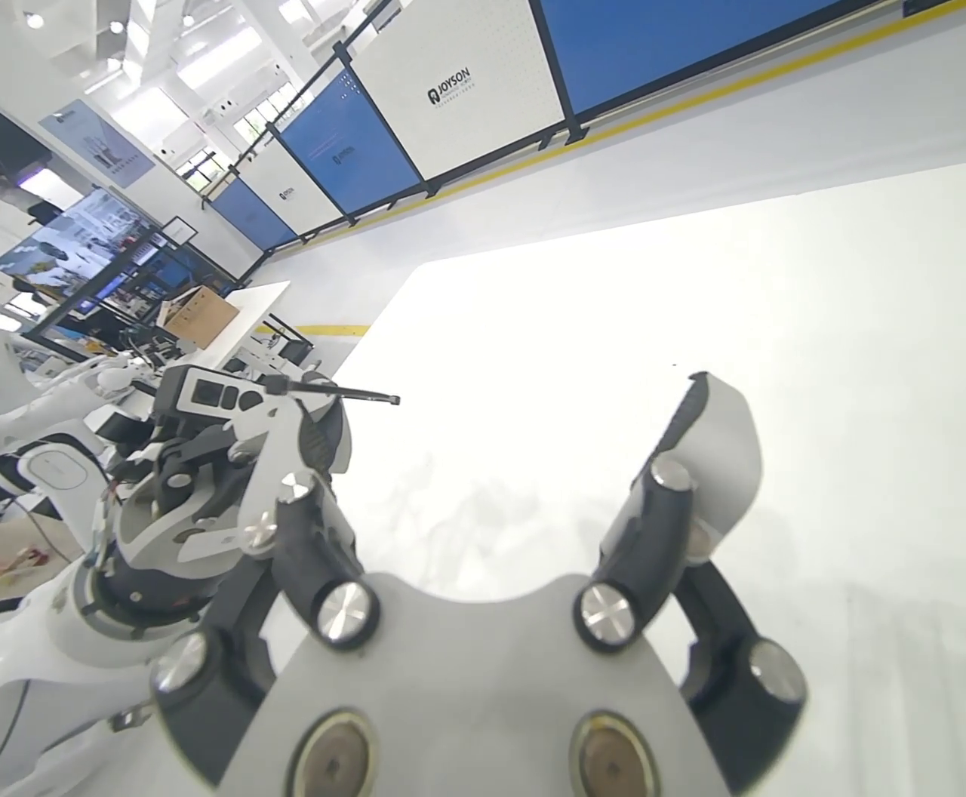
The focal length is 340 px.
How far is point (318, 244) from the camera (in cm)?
381.9
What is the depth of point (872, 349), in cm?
24.1
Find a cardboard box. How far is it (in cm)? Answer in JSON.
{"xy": [199, 314], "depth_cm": 136.8}
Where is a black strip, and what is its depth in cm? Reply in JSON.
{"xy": [575, 128], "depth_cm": 217.5}
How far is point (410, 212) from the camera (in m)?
2.983
